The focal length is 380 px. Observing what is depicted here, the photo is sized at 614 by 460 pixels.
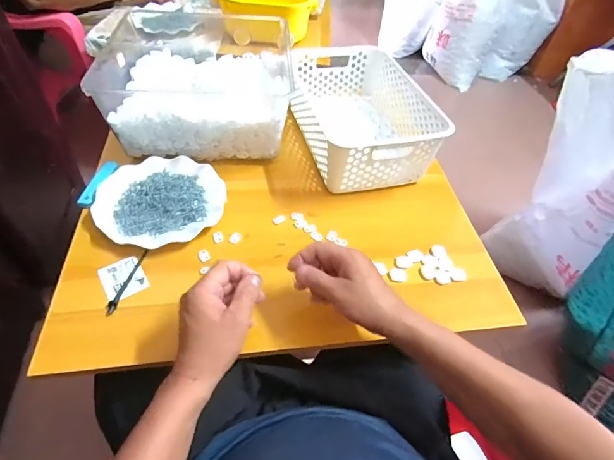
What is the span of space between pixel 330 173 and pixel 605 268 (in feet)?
1.954

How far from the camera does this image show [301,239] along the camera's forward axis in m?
0.555

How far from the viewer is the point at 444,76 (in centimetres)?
201.2

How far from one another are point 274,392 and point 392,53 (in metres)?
1.981

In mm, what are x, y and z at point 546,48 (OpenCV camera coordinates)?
(1268, -962, 2006)

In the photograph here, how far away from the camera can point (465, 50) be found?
1806mm

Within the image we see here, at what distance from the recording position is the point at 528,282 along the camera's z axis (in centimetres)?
109.8

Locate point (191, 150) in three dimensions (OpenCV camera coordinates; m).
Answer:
(-0.193, -0.132, 0.631)

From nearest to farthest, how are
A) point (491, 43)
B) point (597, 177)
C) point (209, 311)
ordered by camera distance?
point (209, 311) < point (597, 177) < point (491, 43)

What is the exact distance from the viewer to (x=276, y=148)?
2.096ft

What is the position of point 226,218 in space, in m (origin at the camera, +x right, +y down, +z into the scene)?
(-0.123, -0.018, 0.572)

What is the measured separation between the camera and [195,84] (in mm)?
691

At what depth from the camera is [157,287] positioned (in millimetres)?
491

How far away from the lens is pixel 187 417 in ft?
1.116

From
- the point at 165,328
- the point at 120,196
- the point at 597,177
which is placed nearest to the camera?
the point at 165,328

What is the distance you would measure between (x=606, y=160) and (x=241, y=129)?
902mm

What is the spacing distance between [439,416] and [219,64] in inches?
28.15

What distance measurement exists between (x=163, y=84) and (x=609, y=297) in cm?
94.8

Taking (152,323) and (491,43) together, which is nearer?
(152,323)

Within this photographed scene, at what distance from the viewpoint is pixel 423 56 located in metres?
2.037

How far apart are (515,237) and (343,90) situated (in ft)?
2.325

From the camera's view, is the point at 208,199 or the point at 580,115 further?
the point at 580,115

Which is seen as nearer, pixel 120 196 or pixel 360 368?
pixel 360 368
